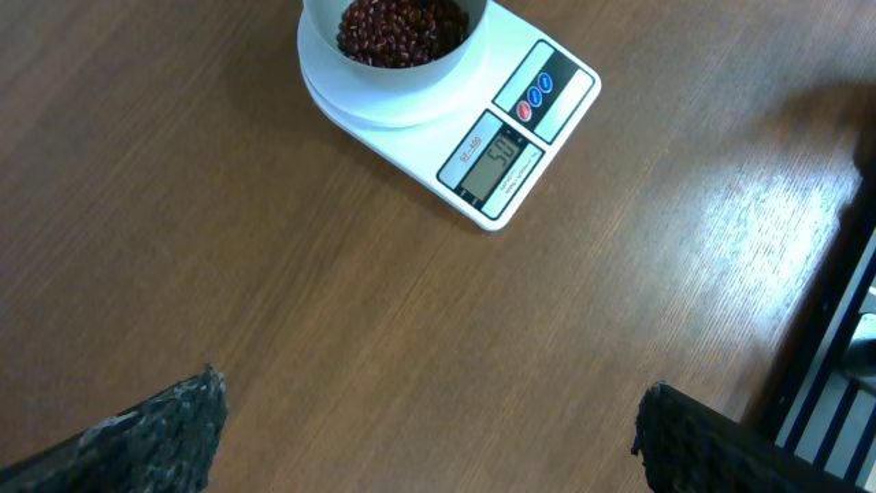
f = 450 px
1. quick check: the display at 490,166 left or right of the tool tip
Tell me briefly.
Right!
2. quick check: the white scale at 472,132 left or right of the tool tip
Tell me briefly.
Right!
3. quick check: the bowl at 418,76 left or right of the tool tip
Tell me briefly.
Left!
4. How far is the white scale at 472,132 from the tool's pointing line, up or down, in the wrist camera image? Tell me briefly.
Nudge it 3 millimetres up.
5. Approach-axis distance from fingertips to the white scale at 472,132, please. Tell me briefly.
I'd say 264 millimetres.
